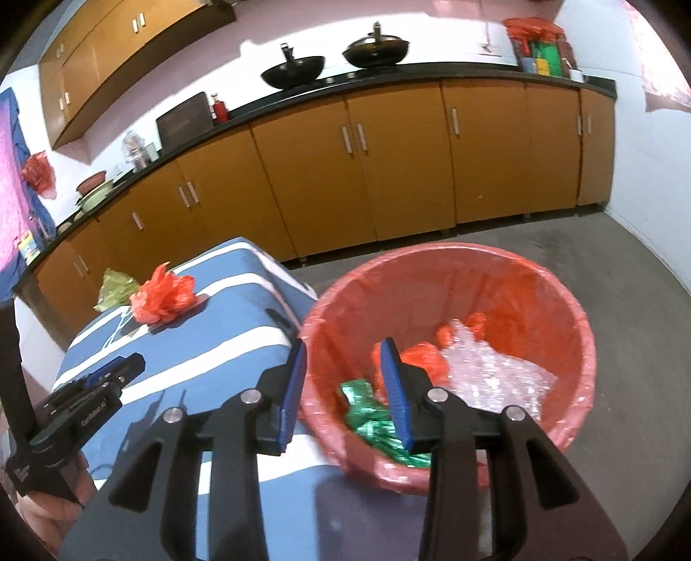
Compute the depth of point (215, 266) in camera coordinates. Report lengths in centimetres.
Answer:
Depth: 42 cm.
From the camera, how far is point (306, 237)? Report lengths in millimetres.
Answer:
That's 1186 mm.
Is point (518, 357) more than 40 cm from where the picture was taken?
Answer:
nope
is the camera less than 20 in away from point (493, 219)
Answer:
nope
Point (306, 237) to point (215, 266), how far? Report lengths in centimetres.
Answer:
It's about 79 cm.
